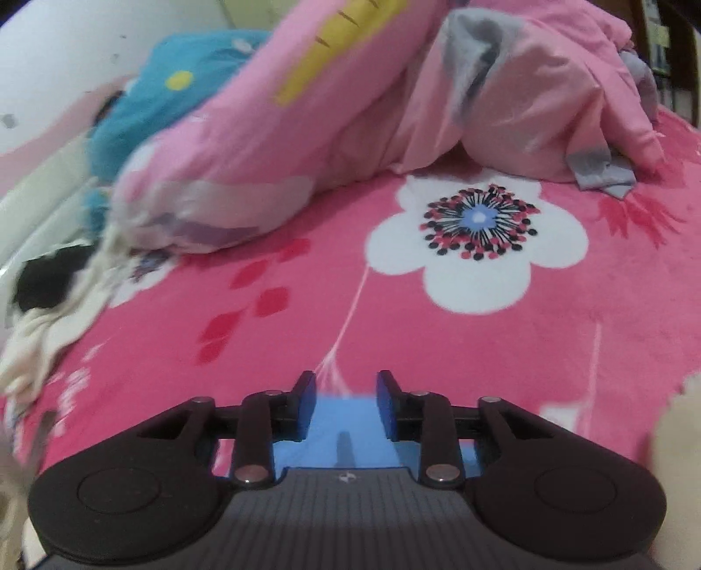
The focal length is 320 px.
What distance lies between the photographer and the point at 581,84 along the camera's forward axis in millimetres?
217

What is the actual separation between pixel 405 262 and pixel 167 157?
352 millimetres

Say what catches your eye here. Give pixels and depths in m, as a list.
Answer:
- similar small emblem [346,478]: 0.053 m

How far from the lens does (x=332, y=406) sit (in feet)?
0.700

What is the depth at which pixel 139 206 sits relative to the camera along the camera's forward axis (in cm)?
44.2

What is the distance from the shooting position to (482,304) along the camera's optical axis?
9.90 inches

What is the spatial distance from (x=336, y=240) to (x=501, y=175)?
0.742 feet

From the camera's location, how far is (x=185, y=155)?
0.340 meters

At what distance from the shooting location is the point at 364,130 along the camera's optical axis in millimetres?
398

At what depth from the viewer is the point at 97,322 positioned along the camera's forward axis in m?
0.485

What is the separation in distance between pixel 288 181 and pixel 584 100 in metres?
0.364

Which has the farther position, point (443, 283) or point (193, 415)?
point (443, 283)

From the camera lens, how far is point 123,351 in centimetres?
38.0

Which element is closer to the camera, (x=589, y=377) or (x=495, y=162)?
(x=589, y=377)

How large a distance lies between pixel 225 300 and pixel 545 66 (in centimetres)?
45.5

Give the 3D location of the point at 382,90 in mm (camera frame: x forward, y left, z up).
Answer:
(362, -45, 272)

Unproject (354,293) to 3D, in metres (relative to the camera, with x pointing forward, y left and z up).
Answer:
(0.314, -0.007, 0.007)

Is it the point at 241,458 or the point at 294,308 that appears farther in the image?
the point at 294,308
